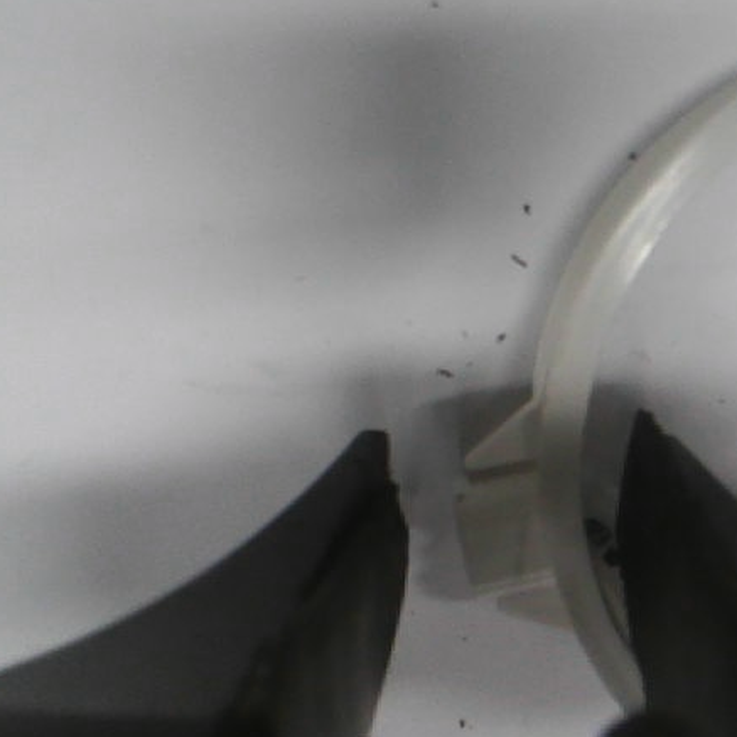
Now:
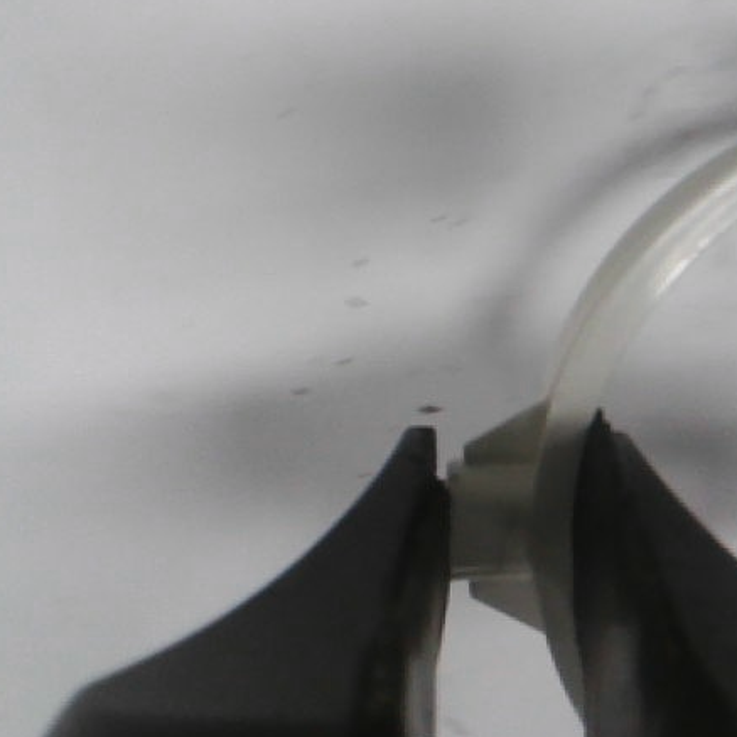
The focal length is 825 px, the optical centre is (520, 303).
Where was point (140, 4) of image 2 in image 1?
out of view
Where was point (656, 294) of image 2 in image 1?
moved
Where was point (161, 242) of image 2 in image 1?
[307, 155]
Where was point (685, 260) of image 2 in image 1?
moved
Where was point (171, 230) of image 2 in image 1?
[321, 140]
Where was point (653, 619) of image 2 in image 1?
on the gripper
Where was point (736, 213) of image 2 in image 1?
moved
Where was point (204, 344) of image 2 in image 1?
[352, 296]
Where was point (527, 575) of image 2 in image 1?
moved
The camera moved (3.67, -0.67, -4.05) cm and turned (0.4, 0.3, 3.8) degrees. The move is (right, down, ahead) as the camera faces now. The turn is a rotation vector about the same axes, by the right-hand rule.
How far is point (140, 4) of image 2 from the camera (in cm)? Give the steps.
Match in image 1: out of view, so can't triangulate
Estimated depth ≈ 15.5 cm
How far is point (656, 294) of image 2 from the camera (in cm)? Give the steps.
Match in image 1: it moved, so can't triangulate
Estimated depth ≈ 11.6 cm
